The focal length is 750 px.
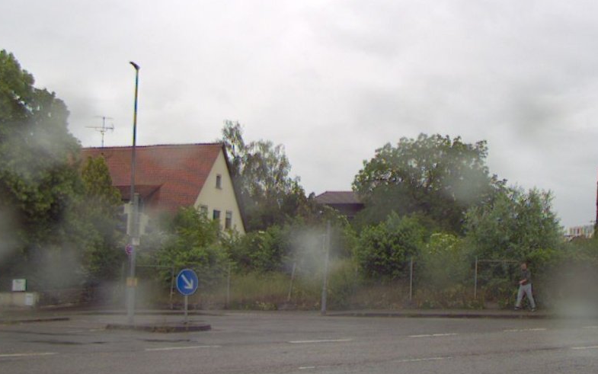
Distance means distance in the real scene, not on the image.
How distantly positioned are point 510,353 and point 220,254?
2226cm

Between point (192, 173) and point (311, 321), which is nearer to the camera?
point (311, 321)

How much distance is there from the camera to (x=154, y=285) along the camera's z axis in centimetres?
3197

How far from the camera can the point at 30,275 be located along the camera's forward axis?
1325 inches

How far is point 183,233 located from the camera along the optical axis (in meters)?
33.2

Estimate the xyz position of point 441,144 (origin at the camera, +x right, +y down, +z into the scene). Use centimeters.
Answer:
(1314, -371, 7024)

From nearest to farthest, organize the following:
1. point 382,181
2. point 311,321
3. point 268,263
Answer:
point 311,321, point 268,263, point 382,181

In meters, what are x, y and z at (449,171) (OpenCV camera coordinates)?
(14.48, -1.37, 72.87)

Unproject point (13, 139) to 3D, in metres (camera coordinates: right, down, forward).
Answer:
(-12.27, -1.96, 32.34)

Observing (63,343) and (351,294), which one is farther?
(351,294)

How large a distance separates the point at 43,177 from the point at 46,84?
4.24 meters

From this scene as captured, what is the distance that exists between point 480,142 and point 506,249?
4939 cm

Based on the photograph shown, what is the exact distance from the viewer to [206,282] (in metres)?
31.4

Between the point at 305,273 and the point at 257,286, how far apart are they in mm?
2151

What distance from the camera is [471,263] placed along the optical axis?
28185 millimetres

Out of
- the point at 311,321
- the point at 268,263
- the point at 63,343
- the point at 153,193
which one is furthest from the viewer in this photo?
the point at 153,193

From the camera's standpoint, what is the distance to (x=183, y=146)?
55.4 m

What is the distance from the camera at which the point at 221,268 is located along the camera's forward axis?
105ft

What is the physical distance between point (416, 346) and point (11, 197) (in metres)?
24.9

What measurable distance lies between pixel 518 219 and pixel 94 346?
2067cm

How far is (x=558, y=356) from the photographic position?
11393 mm

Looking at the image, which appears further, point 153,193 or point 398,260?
point 153,193

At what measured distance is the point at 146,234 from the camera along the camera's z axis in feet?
132
